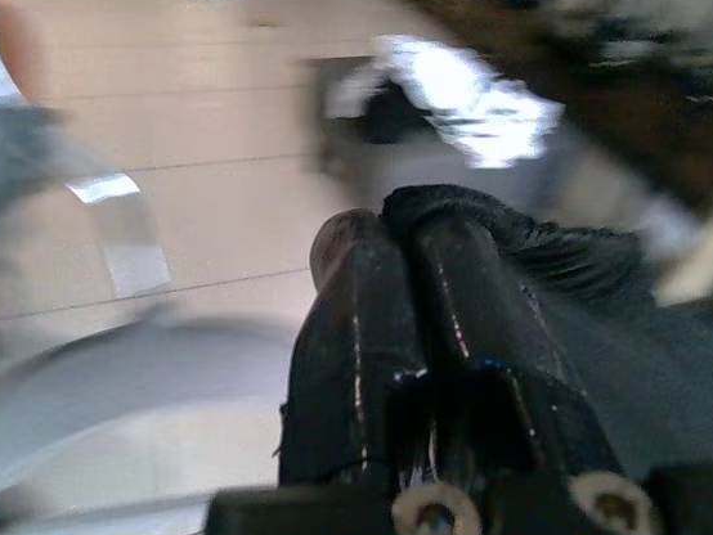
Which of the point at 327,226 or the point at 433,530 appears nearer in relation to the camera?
the point at 433,530

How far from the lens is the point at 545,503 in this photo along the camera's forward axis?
0.06 meters

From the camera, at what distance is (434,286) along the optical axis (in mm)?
72

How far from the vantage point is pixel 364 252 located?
0.247ft

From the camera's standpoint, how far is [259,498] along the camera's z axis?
0.06 meters

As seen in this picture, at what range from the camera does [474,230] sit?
79mm

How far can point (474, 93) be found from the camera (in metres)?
1.02

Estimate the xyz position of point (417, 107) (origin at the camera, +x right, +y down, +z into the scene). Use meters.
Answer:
(0.128, -0.339, 1.071)

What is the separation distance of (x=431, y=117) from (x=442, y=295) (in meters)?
1.04

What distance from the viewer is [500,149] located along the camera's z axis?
1035mm

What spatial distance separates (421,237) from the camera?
7.8 cm

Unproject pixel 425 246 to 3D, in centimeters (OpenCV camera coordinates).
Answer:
(1.0, -0.3, 7.6)

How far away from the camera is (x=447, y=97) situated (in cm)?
101.6

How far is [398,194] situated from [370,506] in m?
0.05

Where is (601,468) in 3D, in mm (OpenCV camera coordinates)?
(34, 28, 68)

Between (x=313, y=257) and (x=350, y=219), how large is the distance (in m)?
0.01

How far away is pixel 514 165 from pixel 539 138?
0.08m

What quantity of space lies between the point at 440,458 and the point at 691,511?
33 millimetres

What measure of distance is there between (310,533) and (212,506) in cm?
1.2
